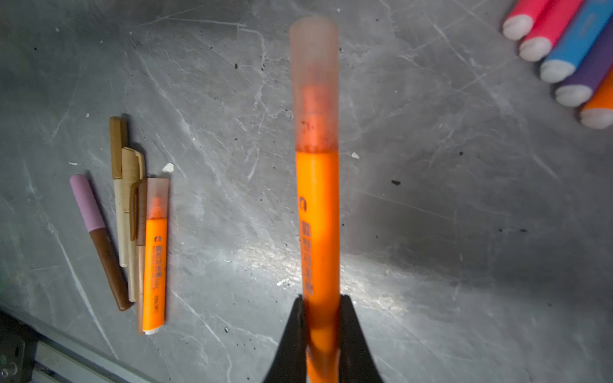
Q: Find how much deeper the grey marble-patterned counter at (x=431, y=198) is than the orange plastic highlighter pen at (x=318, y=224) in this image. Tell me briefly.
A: by 7.9 cm
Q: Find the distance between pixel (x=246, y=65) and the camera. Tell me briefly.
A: About 18.7 cm from the camera.
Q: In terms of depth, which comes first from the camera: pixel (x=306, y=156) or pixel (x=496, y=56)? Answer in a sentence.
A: Pixel (x=306, y=156) is closer to the camera.
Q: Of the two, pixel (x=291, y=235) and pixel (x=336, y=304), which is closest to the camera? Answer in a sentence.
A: Pixel (x=336, y=304) is closer to the camera.
